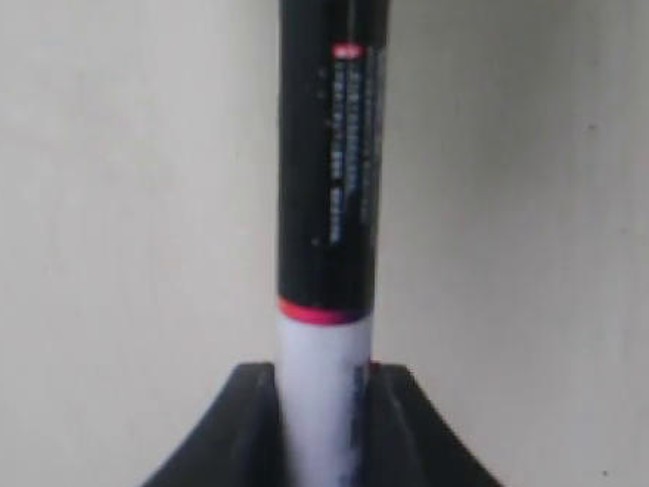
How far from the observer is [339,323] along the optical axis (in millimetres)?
94

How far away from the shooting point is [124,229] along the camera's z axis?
0.181 metres

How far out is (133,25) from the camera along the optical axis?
0.157 metres

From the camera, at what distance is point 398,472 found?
0.086 metres

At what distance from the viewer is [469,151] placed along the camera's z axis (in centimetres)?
14.7

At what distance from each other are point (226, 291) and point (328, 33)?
10.6 centimetres

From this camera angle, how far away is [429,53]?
14.2cm

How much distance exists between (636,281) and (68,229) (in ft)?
0.441

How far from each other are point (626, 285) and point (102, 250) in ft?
0.406

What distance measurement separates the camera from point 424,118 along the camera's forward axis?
147 mm

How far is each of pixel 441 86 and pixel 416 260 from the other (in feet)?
0.128

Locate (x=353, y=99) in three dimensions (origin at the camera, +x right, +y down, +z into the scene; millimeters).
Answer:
(3, -17, 85)

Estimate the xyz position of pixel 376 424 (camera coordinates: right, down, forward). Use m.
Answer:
(0.007, 0.024, 0.099)

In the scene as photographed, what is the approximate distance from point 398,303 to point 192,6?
79 millimetres

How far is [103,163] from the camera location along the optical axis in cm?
17.4

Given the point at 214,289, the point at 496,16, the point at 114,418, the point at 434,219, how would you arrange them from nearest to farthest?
1. the point at 496,16
2. the point at 434,219
3. the point at 214,289
4. the point at 114,418

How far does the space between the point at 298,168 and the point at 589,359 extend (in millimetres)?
98

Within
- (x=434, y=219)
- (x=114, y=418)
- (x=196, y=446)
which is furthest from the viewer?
(x=114, y=418)

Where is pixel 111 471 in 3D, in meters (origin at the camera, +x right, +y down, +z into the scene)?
(-0.063, 0.068, 0.219)

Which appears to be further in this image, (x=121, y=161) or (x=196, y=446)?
(x=121, y=161)

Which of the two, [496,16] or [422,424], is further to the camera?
[496,16]

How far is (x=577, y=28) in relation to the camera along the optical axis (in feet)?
0.434

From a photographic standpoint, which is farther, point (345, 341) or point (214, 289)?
point (214, 289)
